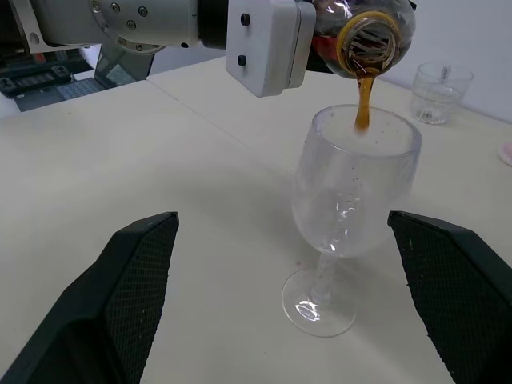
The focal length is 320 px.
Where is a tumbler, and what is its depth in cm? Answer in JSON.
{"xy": [438, 92], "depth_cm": 52.1}
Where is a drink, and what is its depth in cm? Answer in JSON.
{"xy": [365, 96], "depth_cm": 17.5}
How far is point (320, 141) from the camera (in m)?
0.163
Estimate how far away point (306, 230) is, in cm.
20.2
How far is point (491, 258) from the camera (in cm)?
6.7
